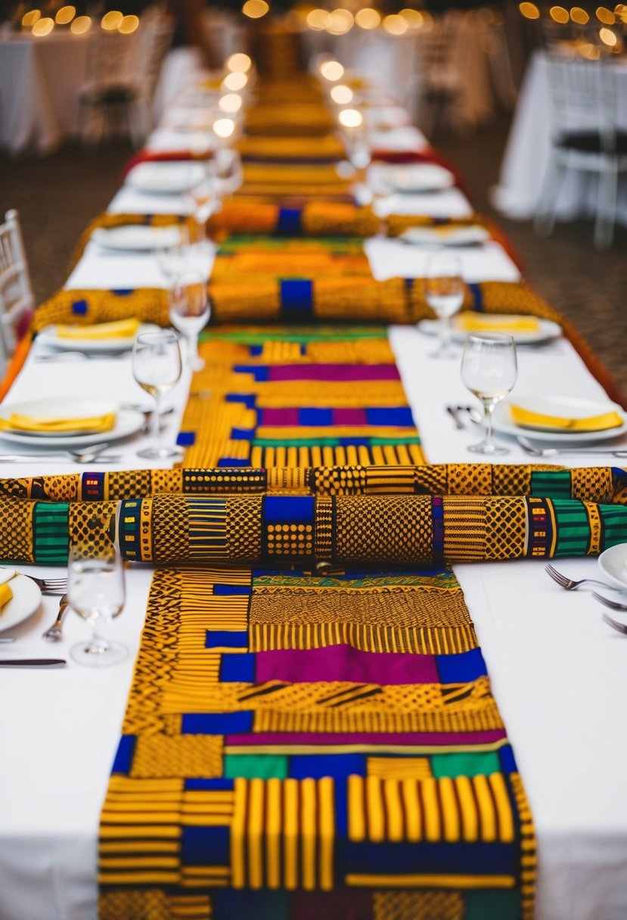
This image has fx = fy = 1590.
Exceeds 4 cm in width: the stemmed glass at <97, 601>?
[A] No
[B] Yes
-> B
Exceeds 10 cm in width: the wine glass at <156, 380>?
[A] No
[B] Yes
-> A
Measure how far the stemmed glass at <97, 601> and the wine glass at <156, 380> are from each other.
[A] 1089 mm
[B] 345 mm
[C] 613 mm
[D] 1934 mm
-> C
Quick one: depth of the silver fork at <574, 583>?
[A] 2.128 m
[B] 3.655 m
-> A
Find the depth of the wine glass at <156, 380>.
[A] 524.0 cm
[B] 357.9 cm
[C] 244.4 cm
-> C
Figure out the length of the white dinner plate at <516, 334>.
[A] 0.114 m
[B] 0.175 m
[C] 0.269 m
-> C
